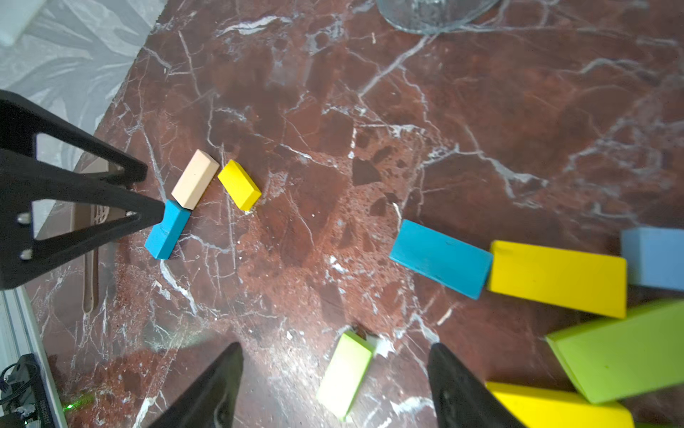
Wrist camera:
The span of the teal block from edge to edge is 1 inch.
